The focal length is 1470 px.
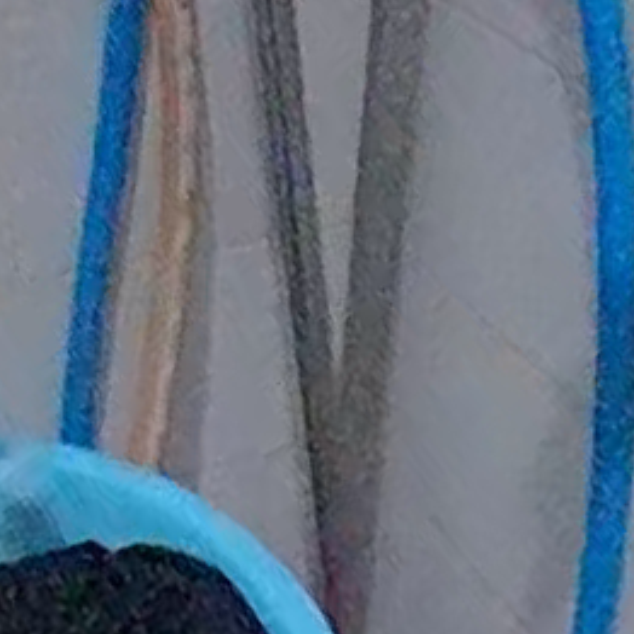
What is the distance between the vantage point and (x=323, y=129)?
73.8cm

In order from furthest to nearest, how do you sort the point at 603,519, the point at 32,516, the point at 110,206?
the point at 110,206 > the point at 603,519 > the point at 32,516

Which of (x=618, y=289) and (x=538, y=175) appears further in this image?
(x=538, y=175)

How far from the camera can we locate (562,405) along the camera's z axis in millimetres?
752

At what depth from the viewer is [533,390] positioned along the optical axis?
2.483 feet

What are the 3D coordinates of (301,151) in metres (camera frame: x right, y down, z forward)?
(-0.008, -0.084, 0.743)

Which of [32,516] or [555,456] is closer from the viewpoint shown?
[32,516]

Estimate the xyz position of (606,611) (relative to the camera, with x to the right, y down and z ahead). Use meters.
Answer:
(0.134, 0.137, 0.707)

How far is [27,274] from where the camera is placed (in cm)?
79.7

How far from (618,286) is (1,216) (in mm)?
328

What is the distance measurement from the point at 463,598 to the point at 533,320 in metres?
0.158

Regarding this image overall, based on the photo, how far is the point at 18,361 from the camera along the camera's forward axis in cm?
81.8

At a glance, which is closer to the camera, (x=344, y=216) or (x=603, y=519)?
(x=603, y=519)

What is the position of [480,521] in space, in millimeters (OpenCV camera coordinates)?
(85, 107, 787)

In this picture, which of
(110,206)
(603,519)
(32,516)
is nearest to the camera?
(32,516)

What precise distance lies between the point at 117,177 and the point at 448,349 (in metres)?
0.196

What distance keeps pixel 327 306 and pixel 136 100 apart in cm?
14.7

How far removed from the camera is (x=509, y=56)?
2.384ft

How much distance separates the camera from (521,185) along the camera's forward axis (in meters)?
0.740

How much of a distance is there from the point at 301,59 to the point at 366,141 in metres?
0.060

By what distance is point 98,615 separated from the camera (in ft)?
1.791

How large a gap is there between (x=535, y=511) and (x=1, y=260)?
0.314m

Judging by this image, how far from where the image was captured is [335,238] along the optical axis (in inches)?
30.18
